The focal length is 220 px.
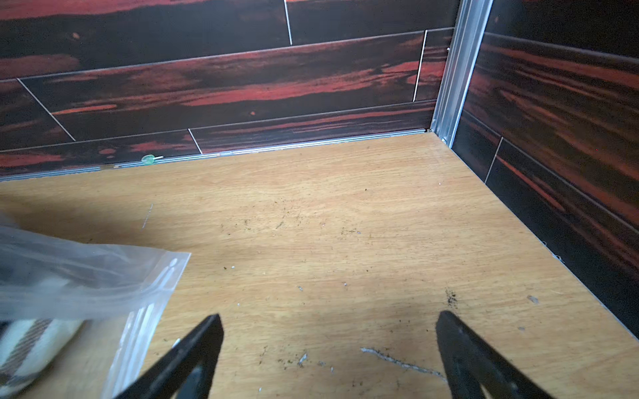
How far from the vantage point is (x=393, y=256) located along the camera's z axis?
0.235 meters

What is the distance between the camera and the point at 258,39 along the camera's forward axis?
361mm

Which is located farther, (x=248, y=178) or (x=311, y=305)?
(x=248, y=178)

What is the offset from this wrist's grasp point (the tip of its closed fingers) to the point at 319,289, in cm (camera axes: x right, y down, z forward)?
(-0.2, 3.1, 11.9)

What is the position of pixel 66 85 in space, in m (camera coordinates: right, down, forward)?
(-0.440, -0.181, 0.384)

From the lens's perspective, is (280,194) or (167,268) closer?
(167,268)

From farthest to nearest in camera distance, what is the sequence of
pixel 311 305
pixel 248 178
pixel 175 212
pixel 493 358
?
pixel 248 178 → pixel 175 212 → pixel 311 305 → pixel 493 358

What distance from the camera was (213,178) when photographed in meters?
0.380

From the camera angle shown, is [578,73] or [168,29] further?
[168,29]

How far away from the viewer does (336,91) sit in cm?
42.0

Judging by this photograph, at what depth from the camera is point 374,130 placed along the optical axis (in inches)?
18.58

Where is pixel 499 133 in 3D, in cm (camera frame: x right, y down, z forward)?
(26.9, -9.1, 33.7)

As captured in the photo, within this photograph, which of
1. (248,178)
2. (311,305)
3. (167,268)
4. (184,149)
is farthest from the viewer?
(184,149)

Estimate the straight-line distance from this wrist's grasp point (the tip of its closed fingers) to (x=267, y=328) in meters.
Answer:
0.120

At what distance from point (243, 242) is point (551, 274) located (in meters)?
0.313

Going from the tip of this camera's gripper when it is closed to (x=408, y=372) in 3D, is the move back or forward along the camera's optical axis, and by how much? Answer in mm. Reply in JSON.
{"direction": "forward", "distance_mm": 66}

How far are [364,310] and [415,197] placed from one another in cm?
16.6

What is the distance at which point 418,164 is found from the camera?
1.176ft

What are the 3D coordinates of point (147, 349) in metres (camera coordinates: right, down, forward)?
(-0.146, 0.118, 0.187)

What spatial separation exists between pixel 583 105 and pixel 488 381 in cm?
30.2

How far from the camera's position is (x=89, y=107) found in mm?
407

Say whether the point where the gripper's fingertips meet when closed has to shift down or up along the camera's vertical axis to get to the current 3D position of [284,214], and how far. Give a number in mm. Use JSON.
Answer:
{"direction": "up", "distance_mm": 30}

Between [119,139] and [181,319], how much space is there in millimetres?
427

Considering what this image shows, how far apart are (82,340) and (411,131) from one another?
528mm

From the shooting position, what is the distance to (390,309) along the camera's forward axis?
195mm

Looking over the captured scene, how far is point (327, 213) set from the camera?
29.2 centimetres

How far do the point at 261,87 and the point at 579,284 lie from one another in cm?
47.4
